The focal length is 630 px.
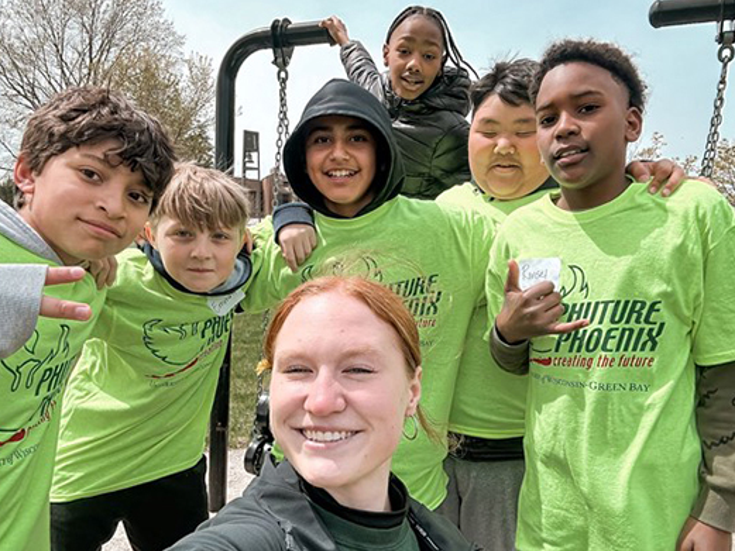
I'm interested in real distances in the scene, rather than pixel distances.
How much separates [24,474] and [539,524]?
1506mm

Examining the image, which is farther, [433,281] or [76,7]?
[76,7]

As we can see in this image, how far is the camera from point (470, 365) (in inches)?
91.2

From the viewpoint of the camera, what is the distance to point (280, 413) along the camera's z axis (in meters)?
1.25

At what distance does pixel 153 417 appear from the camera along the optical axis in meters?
2.50

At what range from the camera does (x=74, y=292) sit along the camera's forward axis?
6.55ft

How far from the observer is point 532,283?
196 cm

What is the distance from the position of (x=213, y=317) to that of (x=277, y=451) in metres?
0.61

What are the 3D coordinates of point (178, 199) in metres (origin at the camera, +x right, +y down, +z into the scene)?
(-0.74, -0.30, 2.44)

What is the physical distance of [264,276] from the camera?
8.70ft

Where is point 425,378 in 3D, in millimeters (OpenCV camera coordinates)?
(203, 363, 2214)

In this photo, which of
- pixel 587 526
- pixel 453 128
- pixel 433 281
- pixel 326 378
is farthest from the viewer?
pixel 453 128

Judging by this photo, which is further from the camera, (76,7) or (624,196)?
(76,7)

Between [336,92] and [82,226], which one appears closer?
[82,226]

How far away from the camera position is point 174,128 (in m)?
19.9

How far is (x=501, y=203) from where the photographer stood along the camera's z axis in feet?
8.20

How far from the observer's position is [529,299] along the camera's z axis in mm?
1848

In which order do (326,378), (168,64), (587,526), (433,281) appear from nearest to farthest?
(326,378) → (587,526) → (433,281) → (168,64)

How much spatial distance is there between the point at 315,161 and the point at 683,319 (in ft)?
4.62

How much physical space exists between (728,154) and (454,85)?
1689 centimetres

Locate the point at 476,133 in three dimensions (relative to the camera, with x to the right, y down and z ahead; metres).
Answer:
(0.42, -0.56, 2.47)

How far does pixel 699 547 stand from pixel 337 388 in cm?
114

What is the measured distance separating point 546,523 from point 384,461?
2.71 feet
